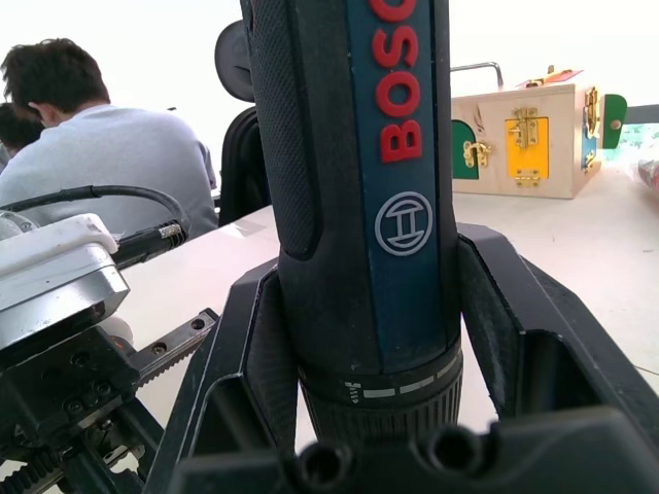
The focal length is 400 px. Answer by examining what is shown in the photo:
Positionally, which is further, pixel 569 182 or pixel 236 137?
pixel 236 137

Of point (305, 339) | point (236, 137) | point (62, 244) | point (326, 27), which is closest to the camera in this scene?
point (326, 27)

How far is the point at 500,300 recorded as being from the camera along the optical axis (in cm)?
6.3

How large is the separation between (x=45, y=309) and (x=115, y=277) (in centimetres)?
2.1

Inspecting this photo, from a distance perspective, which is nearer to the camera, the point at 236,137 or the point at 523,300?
the point at 523,300

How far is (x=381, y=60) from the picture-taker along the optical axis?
6.1cm

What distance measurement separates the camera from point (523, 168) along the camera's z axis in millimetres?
488

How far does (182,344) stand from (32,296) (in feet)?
0.196

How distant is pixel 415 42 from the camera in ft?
0.205

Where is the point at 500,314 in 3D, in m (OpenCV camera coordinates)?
(0.027, 0.011, 0.063)

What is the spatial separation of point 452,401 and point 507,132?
46.7 cm

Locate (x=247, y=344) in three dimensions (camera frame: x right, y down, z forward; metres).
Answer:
(-0.013, 0.016, 0.065)

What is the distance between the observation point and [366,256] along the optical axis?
6.8 cm

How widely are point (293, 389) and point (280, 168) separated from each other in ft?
0.152

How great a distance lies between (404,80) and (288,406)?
0.208ft

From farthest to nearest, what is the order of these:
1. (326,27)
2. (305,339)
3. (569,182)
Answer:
(569,182)
(305,339)
(326,27)

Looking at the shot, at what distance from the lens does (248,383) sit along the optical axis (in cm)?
6.1

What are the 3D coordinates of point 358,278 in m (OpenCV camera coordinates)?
(0.005, 0.006, 0.070)

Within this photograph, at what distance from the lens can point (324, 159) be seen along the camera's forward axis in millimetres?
64

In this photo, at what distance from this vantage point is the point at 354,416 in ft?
0.271

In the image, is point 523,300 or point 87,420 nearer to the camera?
point 523,300

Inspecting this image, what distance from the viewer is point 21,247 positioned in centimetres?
12.0

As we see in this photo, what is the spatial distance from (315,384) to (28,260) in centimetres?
9.7
